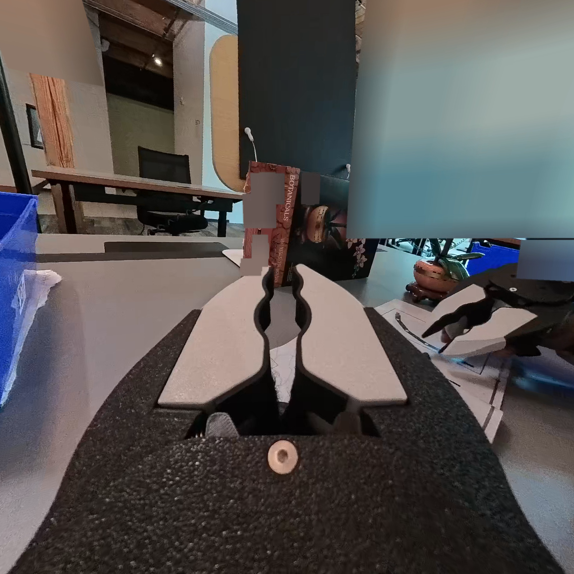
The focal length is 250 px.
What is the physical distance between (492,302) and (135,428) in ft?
1.196

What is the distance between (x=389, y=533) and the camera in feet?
0.134

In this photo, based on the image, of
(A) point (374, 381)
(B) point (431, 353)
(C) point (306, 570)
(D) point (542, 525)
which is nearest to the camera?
(C) point (306, 570)

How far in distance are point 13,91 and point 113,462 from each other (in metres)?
6.833

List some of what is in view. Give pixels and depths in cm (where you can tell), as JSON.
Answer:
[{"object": "blue bin", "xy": [9, 276]}, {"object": "upright Lego box", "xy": [327, 232], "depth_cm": 44.1}, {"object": "booklet", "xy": [474, 382], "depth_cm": 26.6}, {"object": "built potted plant model", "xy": [432, 276], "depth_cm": 43.8}]

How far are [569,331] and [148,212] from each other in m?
2.395

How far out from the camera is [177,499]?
1.75 inches

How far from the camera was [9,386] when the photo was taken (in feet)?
0.571

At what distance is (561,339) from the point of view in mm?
271

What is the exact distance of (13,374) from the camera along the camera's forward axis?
18.4 centimetres

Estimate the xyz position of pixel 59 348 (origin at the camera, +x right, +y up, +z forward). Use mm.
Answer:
(-201, -55, 219)

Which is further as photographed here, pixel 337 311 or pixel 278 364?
pixel 278 364

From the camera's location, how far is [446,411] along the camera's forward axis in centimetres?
6.2

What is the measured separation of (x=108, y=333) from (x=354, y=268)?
0.432 m

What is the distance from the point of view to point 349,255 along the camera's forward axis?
0.500m

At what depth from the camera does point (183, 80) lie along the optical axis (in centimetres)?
465.3

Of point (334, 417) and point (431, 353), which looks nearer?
point (334, 417)

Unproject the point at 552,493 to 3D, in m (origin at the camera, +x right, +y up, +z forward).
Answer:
(0.176, -0.137, 0.168)
